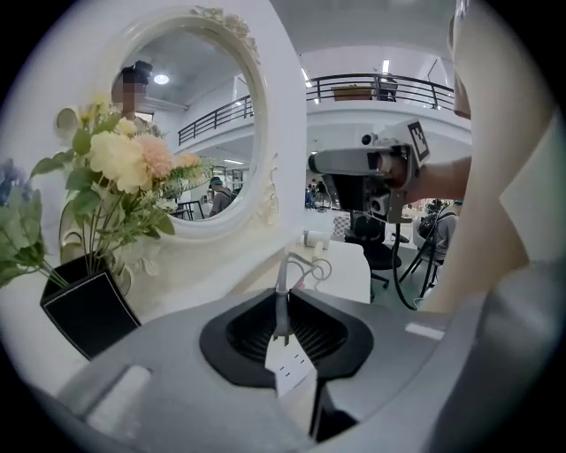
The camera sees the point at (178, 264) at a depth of 24cm.
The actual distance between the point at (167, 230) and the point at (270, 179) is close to 44cm.
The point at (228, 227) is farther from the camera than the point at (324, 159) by 22cm.
